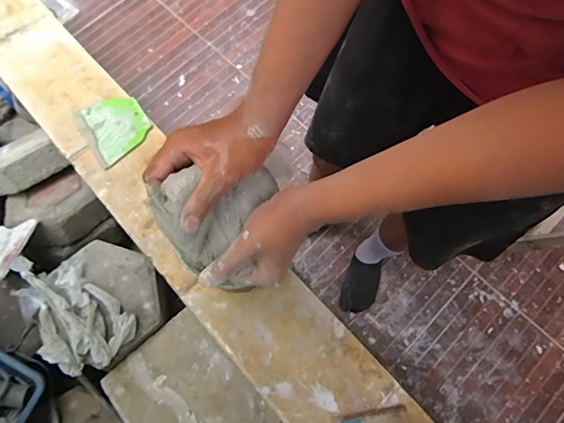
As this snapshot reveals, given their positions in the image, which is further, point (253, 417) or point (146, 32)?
point (146, 32)

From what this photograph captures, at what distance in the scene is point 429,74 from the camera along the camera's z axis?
0.487 metres

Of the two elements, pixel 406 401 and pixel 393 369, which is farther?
pixel 393 369

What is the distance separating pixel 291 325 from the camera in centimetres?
57.5

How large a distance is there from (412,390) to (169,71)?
1.277 m

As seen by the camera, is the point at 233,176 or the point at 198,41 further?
the point at 198,41

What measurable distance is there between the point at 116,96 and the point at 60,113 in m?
0.098

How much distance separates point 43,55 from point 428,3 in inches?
26.07

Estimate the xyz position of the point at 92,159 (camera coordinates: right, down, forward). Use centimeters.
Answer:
(-31.1, -8.6, 65.6)

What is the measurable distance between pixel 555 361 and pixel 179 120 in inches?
52.24

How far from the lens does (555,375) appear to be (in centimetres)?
109.7

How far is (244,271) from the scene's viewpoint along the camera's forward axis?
0.384 m

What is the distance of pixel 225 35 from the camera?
1.466 metres

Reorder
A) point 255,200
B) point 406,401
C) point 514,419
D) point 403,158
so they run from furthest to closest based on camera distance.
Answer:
point 514,419
point 406,401
point 255,200
point 403,158

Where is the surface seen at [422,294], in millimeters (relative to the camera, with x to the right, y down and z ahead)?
(405, 240, 1171)

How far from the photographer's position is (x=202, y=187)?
0.337 metres

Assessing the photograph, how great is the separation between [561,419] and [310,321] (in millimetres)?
924

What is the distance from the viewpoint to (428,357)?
112.4cm

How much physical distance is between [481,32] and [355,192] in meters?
0.181

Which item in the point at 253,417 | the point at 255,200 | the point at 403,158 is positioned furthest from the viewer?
the point at 253,417

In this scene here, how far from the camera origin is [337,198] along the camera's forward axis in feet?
1.147

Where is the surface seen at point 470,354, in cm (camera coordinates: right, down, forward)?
(52.0, 39.6, 112.3)

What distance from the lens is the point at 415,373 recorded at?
111.3cm
